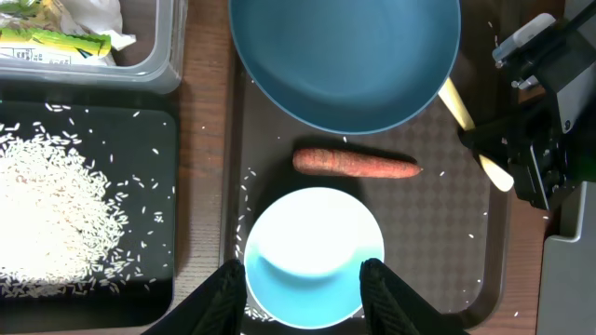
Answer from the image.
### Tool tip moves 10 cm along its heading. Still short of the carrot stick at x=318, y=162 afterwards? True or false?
true

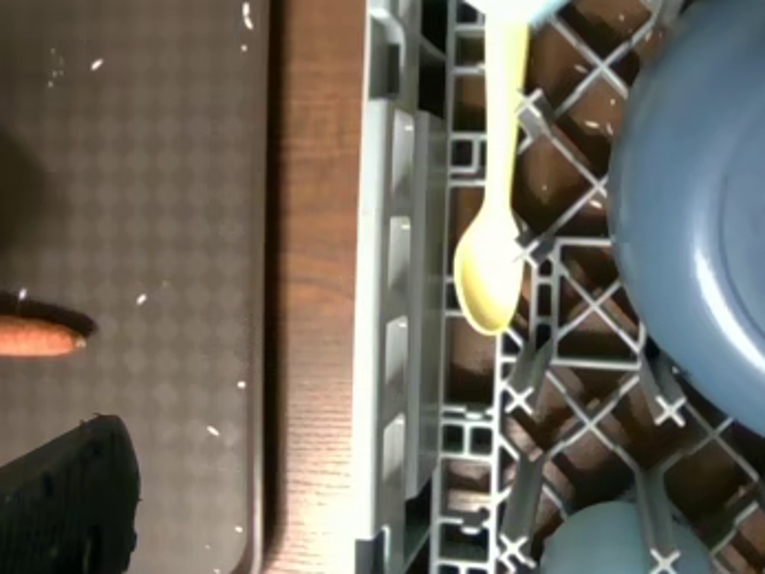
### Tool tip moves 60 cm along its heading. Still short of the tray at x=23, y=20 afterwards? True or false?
false

